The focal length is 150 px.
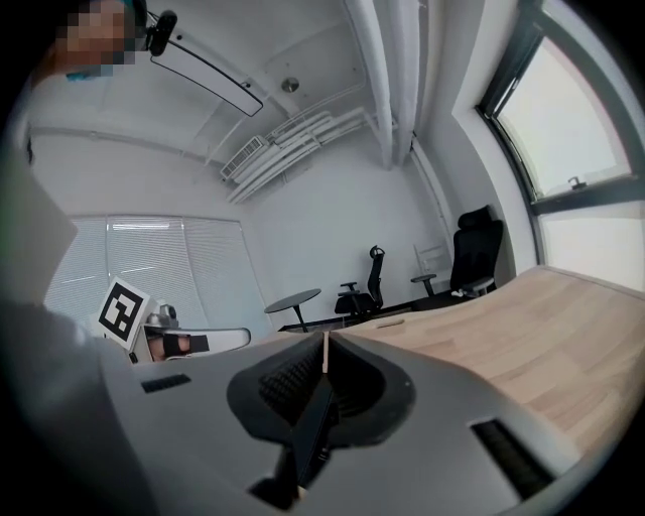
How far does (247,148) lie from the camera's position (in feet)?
5.735

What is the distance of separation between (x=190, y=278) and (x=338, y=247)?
7.038 feet

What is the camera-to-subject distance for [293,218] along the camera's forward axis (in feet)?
8.296

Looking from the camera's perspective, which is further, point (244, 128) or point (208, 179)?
point (208, 179)

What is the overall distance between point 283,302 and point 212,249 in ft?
4.702

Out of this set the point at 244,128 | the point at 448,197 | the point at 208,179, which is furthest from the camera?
the point at 208,179

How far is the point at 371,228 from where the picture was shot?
2.079m

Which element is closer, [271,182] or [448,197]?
[448,197]

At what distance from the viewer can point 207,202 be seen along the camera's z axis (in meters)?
2.097

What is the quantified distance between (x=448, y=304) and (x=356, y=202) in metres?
1.740

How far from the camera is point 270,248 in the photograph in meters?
2.760

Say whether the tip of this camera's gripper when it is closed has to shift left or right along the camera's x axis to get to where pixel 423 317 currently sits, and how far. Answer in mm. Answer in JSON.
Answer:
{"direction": "right", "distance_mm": 352}

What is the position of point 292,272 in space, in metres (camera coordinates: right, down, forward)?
(-0.554, 0.252, 2.612)

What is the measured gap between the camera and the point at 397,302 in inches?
78.94

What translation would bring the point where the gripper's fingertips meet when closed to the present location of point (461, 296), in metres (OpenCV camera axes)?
(1.105, 0.258, 0.857)

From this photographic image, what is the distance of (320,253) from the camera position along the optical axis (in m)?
2.392

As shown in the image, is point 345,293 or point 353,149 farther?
point 353,149

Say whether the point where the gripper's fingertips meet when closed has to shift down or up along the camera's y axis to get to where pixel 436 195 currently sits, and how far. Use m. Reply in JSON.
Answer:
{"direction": "up", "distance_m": 0.737}

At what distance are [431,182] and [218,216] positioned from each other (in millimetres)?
3119

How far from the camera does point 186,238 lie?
1723mm

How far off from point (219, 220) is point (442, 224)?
10.675ft

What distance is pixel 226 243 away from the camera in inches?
90.92

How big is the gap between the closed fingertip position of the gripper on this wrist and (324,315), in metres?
2.516

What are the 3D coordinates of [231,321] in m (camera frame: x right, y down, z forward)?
(-1.418, 0.971, 2.007)

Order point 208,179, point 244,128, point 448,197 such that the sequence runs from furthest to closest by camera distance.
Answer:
point 208,179 → point 244,128 → point 448,197

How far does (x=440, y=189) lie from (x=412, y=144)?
0.615m

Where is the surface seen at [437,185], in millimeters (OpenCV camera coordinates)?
(1221, -780, 1329)
